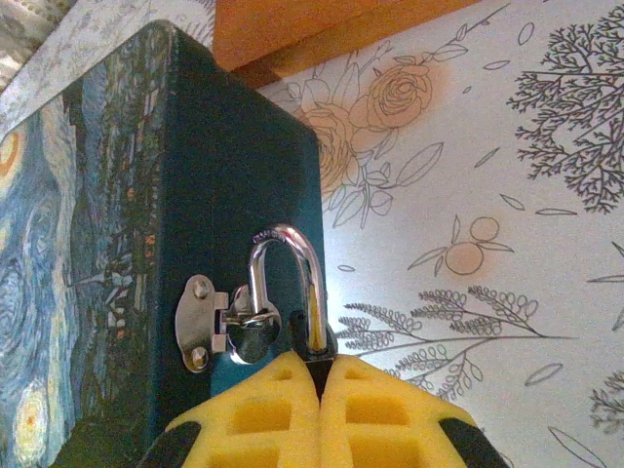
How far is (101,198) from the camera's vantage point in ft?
0.34

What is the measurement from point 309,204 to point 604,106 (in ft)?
0.32

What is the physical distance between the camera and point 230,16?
0.18 m

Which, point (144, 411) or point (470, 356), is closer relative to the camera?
point (144, 411)

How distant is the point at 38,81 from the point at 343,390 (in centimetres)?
45.9

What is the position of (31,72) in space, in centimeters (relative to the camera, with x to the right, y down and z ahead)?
(-29.9, -17.0, 39.8)

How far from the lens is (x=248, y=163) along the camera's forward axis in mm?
115

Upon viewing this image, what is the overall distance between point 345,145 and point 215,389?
0.340 ft

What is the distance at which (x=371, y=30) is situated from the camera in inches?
5.91

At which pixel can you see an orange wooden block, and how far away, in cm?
(312, 29), 15.5 cm

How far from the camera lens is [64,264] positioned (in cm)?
11.0

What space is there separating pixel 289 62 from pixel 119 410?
0.15 meters

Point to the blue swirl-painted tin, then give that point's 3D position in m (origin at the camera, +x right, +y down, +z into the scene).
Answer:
(88, 244), at (-0.062, 0.003, 0.103)

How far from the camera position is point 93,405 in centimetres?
9.1

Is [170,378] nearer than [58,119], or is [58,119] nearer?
[170,378]

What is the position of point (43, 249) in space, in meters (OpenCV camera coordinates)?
(-0.087, 0.005, 0.120)

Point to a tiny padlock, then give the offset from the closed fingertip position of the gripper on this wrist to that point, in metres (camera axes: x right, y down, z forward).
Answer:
(314, 292), offset (-0.001, -0.022, -0.006)

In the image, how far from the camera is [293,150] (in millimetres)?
141

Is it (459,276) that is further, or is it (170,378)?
(459,276)

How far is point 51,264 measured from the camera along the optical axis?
0.12 metres
